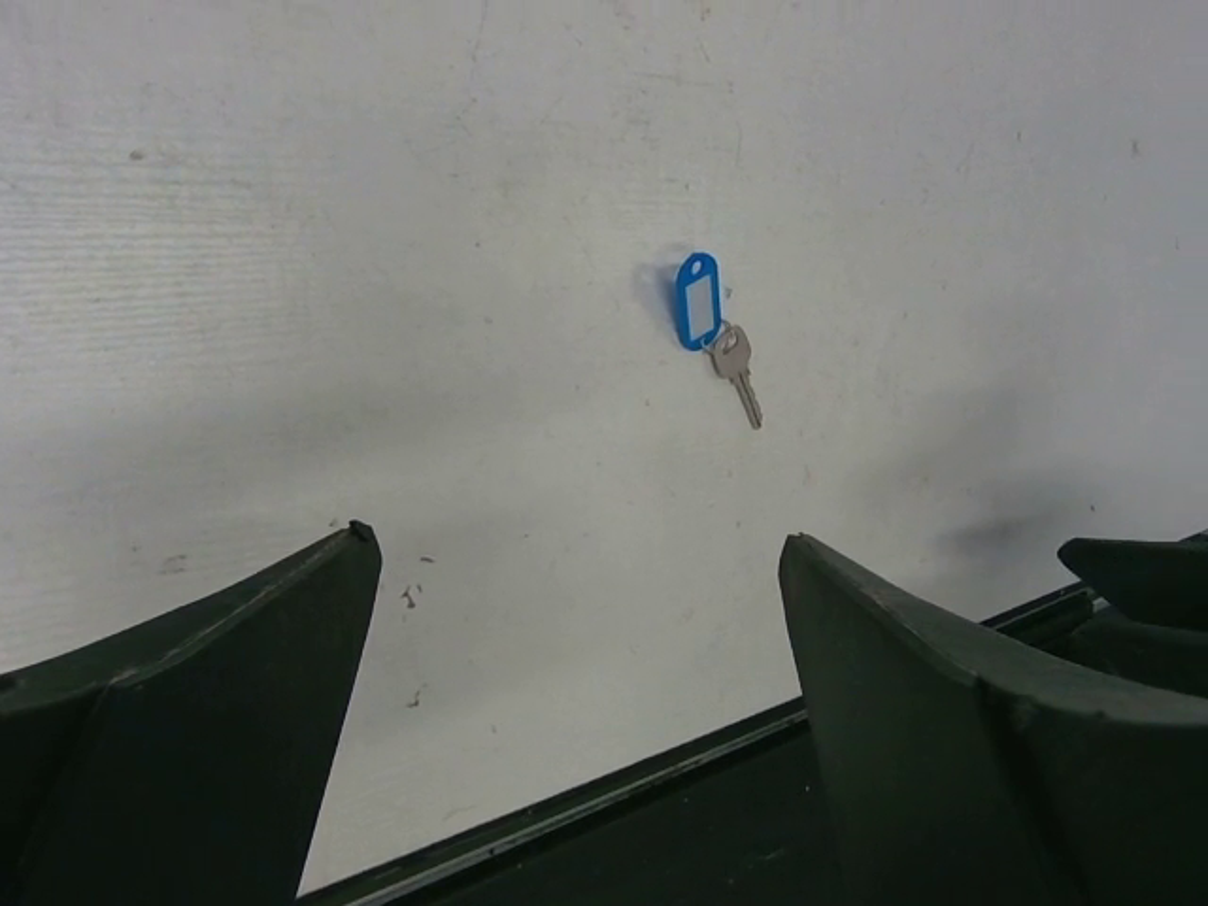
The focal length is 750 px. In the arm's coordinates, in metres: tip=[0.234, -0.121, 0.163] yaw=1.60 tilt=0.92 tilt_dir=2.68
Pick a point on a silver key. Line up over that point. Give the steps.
Silver key: at (731, 348)
Spot straight below the gripper: (377, 469)
Error right in the image ≈ 0.169 m
Error up in the image ≈ 0.050 m
Image right, in the arm's axes = (cos(yaw), sin(yaw)) = (cos(1.60), sin(1.60)) = (-0.029, 1.000)
Image up, in the arm's axes = (-sin(yaw), cos(yaw)) = (-1.000, -0.029)
Move = error right × image right + error up × image up = 0.169 × (-0.029, 1.000) + 0.050 × (-1.000, -0.029) = (-0.055, 0.168) m
Goal = tip + move = (0.234, -0.121) + (-0.055, 0.168) = (0.179, 0.047) m
Distance to move = √((-0.055)² + 0.168²) = 0.177 m
Lined up already (within 0.02 m)? 0.177 ≥ 0.02, so no
